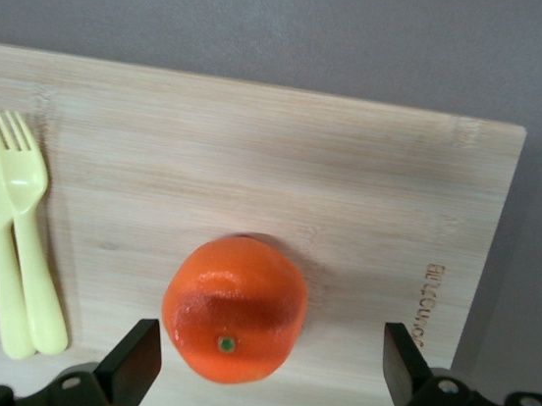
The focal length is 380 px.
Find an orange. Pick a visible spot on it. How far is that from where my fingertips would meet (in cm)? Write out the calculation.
Where the fingertips would meet: pixel (272, 343), depth ≈ 16.4 cm
Orange: pixel (236, 298), depth ≈ 17.8 cm
Ahead = object depth − fingertip depth = 17.8 − 16.4 = 1.4 cm
Right of the fingertips ≈ -1.8 cm
Down from the fingertips ≈ -1.6 cm
Distance = √(ahead² + right² + down²) = √(1.4² + (-1.8)² + (-1.6)²) = 2.8 cm
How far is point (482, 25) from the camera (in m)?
0.198
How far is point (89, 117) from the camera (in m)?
0.208
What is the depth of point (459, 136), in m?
0.200
